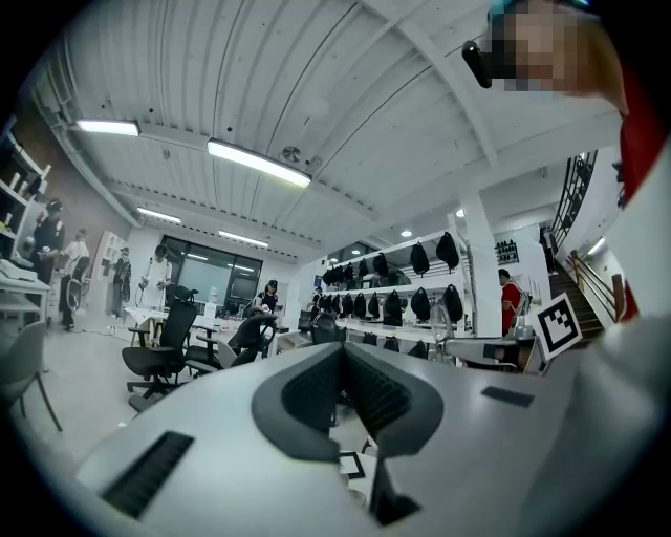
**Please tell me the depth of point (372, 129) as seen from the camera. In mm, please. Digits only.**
1308

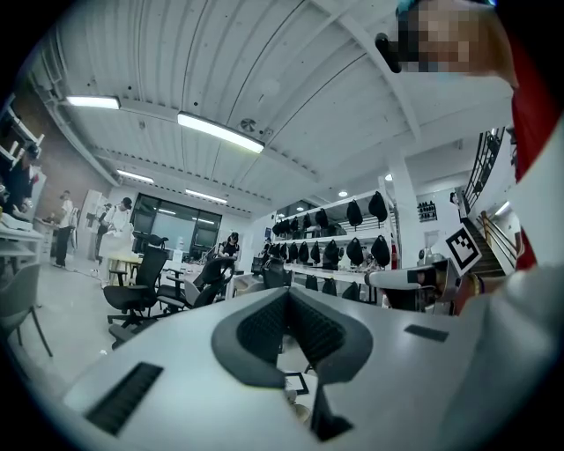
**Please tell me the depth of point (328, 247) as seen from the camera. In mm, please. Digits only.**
1410

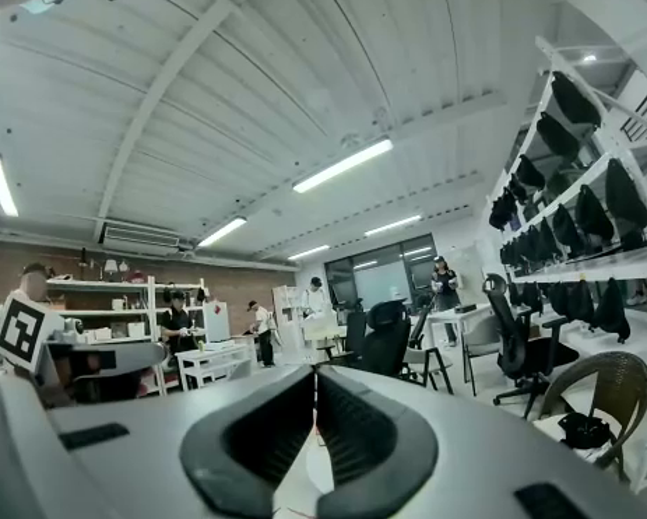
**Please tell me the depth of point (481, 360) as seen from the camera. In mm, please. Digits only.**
2360

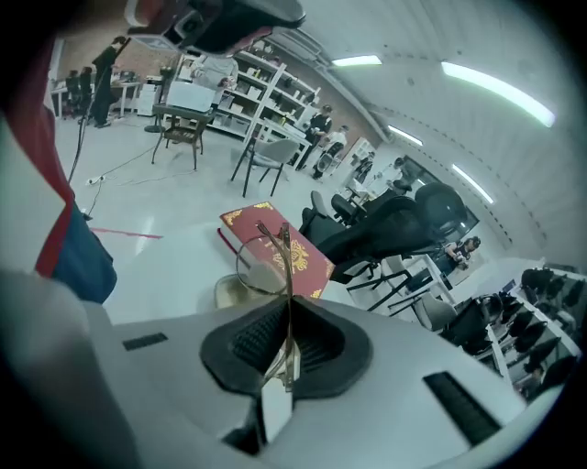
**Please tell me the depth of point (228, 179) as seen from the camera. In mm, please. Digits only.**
1650

